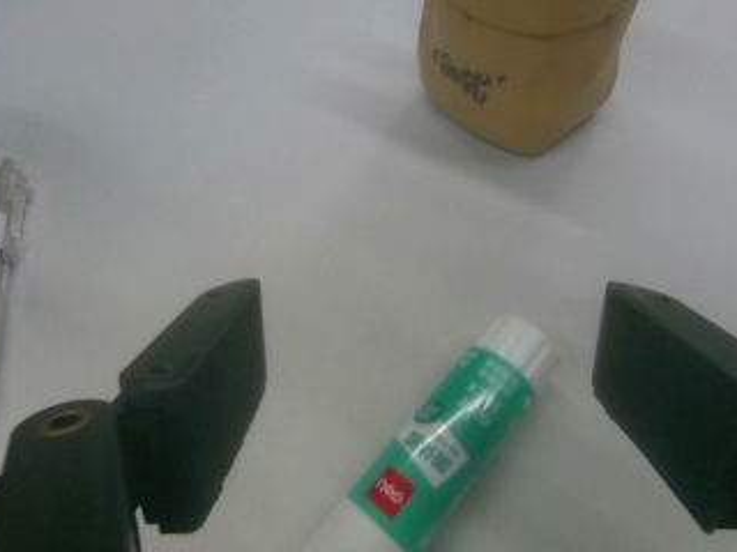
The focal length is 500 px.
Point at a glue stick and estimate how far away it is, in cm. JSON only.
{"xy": [413, 484], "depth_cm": 12.8}
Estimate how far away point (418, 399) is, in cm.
16.6
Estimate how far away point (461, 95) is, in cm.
20.7
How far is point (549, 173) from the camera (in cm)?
21.1
